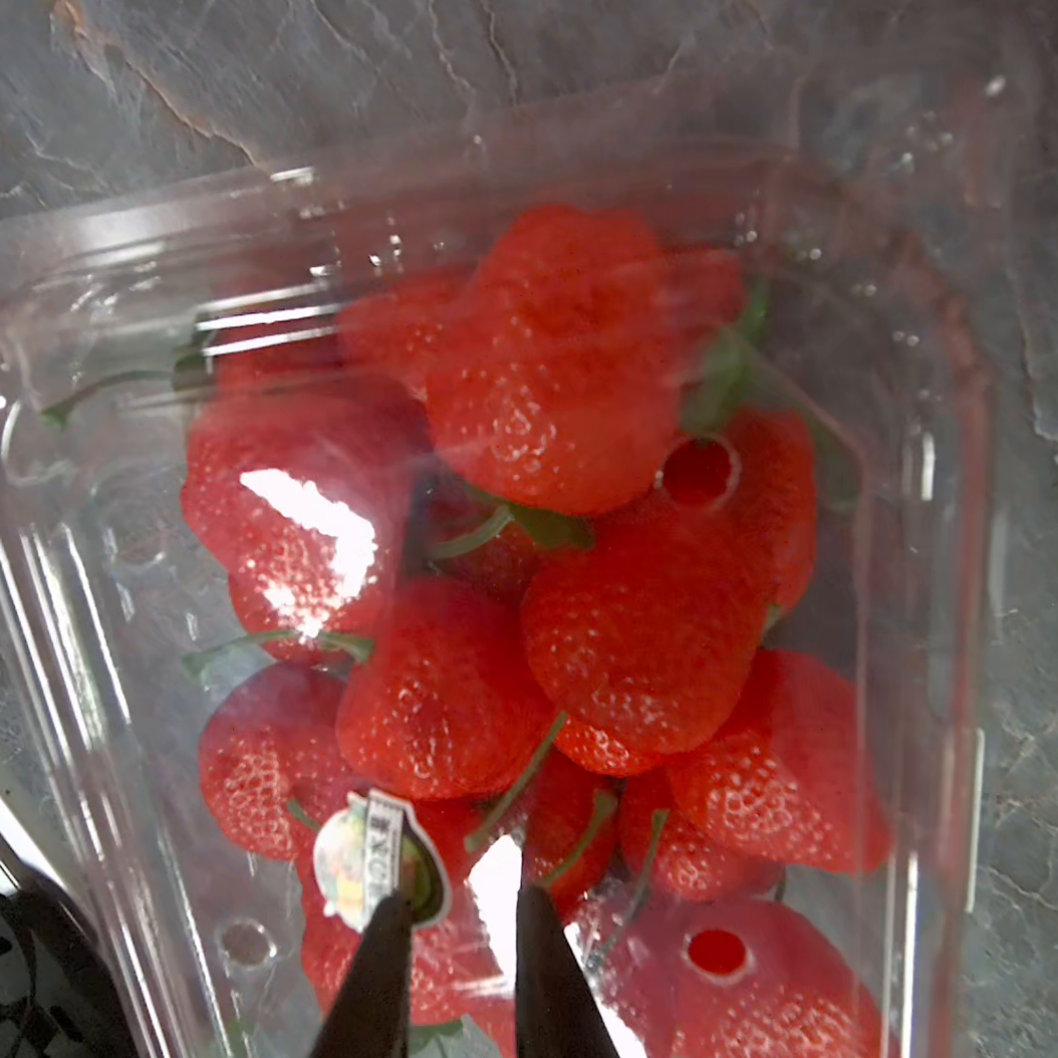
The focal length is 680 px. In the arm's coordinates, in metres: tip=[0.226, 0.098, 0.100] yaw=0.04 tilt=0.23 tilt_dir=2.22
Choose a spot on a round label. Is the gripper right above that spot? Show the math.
Round label: pixel (372, 859)
Going straight down, the gripper lands at: (485, 797)
Error right in the picture ≈ -0.014 m
Error up in the picture ≈ 0.009 m (measured in the arm's xy plane; from this camera angle, the point appears below the landing spot)
Picture right, in the arm's axes = (cos(yaw), sin(yaw)) = (cos(0.04), sin(0.04)) = (0.999, 0.040)
Picture up, in the arm's axes = (-sin(yaw), cos(yaw)) = (-0.040, 0.999)
Move = error right · picture right + error up · picture up = -0.014 · (0.999, 0.040) + 0.009 · (-0.040, 0.999) = (-0.014, 0.008) m
Goal = tip + move = (0.226, 0.098) + (-0.014, 0.008) = (0.212, 0.106) m
Length of the move = √((-0.014)² + 0.008²) = 0.016 m
Lined up (within 0.02 m)? 0.016 < 0.02, so yes
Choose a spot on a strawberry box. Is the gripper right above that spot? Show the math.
Strawberry box: pixel (550, 570)
Going straight down, the gripper lands at: (485, 797)
Error right in the picture ≈ 0.010 m
Error up in the picture ≈ 0.041 m
Picture right, in the arm's axes = (cos(yaw), sin(yaw)) = (cos(0.04), sin(0.04)) = (0.999, 0.040)
Picture up, in the arm's axes = (-sin(yaw), cos(yaw)) = (-0.040, 0.999)
Move = error right · picture right + error up · picture up = 0.010 · (0.999, 0.040) + 0.041 · (-0.040, 0.999) = (0.008, 0.041) m
Goal = tip + move = (0.226, 0.098) + (0.008, 0.041) = (0.234, 0.139) m
Length of the move = √(0.008² + 0.041²) = 0.042 m
Lined up (within 0.02 m)? 0.042 ≥ 0.02, so no
